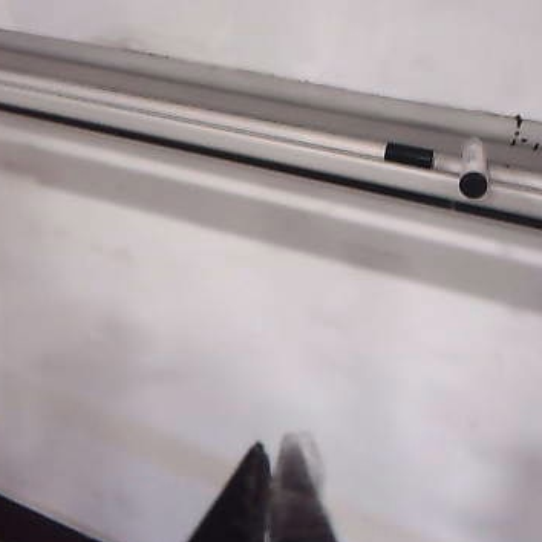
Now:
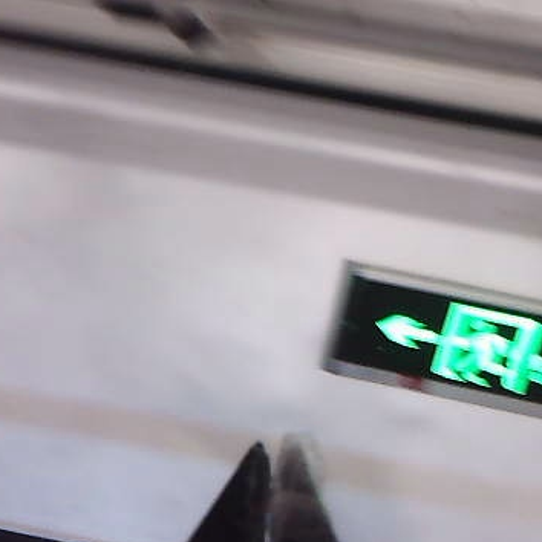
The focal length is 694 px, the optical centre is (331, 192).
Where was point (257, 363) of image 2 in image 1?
[492, 486]
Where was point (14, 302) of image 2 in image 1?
[269, 392]
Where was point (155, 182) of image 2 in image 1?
[401, 293]
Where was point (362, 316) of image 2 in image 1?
out of view
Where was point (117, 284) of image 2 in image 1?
[359, 386]
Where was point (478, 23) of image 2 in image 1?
out of view
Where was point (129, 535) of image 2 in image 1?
out of view
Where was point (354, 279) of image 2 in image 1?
out of view
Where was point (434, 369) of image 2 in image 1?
out of view
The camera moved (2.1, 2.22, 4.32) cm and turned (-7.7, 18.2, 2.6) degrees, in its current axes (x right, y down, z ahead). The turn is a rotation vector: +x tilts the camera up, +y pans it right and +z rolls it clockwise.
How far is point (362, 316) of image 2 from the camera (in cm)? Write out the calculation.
Match in image 1: out of view, so can't triangulate
Depth ~ 88.7 cm
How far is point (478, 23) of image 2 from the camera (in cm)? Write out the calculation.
Match in image 1: out of view, so can't triangulate
Depth ~ 44.0 cm
